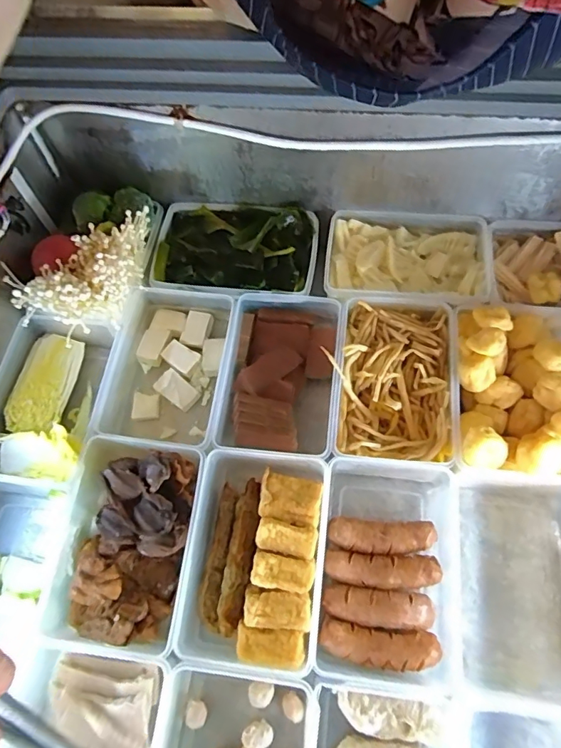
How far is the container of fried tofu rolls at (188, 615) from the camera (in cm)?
46.5
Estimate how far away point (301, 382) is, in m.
0.508
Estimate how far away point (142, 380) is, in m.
0.520
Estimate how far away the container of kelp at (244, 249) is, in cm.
59.2
